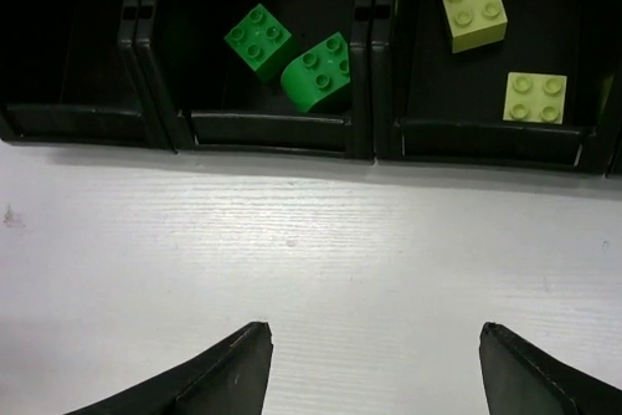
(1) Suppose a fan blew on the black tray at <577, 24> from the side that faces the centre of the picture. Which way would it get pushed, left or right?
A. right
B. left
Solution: A
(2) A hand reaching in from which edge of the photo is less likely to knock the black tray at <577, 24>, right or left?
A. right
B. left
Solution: B
